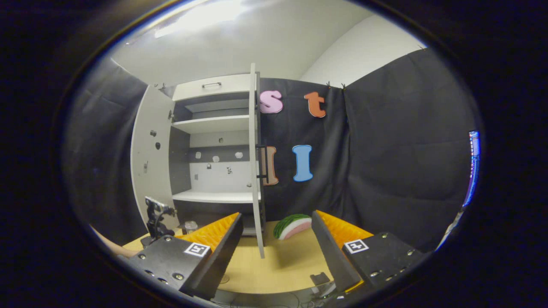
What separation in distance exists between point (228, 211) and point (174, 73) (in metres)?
2.696

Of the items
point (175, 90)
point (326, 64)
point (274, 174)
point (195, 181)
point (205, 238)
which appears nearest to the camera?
point (205, 238)

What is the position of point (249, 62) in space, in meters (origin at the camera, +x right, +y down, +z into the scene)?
(-0.434, -1.878, 1.819)

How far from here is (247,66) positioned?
1928 millimetres

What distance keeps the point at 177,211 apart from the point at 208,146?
523 mm

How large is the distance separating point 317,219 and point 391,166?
946 mm

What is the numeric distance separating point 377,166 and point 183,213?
53.92 inches

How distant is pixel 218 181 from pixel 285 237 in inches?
23.46

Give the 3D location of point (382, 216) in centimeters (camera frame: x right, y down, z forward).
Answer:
(78.9, 48.8, 67.9)

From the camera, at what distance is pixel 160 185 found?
47.7 cm

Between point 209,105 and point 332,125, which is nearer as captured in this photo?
point 209,105

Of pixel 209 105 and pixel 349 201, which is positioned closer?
pixel 209 105

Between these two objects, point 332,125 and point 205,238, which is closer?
point 205,238

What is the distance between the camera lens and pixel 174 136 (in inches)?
24.53

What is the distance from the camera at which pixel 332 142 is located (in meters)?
1.060

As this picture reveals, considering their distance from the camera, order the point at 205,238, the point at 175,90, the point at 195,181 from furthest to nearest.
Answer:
the point at 195,181, the point at 175,90, the point at 205,238

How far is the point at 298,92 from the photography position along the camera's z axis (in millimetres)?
1071

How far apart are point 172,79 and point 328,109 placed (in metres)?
2.755

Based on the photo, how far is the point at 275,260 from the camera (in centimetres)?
49.9

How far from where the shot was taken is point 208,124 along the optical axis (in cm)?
68.0

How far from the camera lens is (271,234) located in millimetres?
783

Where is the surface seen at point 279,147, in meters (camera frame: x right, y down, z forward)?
(0.037, -0.080, 1.011)

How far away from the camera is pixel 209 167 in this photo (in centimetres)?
84.3
